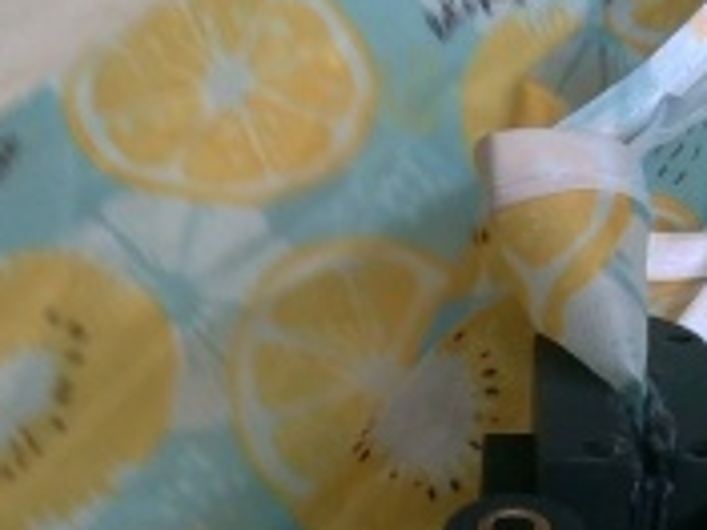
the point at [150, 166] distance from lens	182 mm
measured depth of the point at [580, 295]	96 mm
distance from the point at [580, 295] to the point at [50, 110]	132 mm
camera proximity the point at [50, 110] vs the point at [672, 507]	The point at [672, 507]
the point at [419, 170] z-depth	173 mm
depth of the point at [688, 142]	165 mm
